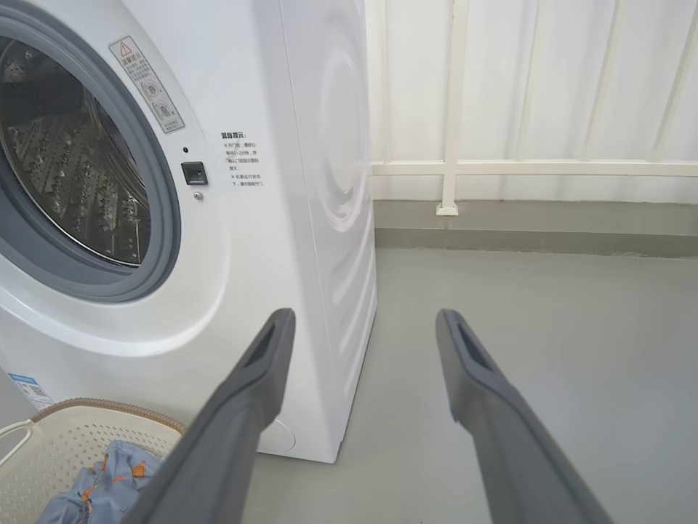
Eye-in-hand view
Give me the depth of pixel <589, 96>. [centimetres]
95.4
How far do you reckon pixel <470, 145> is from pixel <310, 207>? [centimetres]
88.7
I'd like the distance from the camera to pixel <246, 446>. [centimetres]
6.6
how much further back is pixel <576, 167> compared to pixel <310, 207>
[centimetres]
63.3
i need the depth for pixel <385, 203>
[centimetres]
127.2
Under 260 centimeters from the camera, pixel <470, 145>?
Yep
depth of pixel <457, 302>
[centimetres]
87.6
